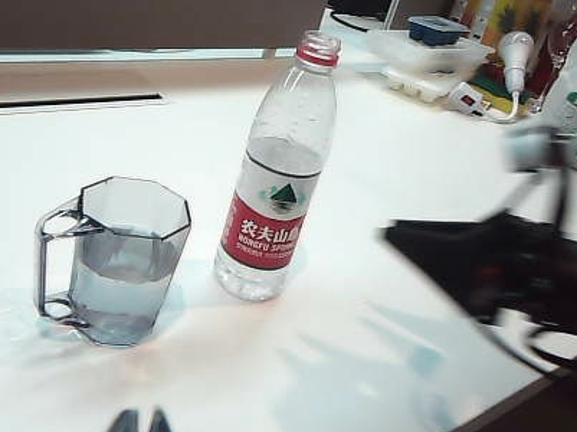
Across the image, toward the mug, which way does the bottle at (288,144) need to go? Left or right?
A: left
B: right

A

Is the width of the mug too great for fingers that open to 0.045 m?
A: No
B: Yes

B

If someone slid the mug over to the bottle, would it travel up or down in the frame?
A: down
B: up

B

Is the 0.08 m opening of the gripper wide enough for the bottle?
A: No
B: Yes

B

